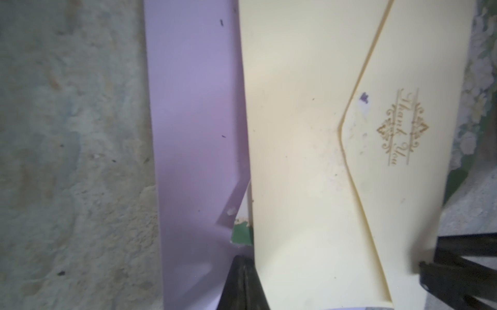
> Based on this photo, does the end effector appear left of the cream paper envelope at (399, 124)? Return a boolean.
true
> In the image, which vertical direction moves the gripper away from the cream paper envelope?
down
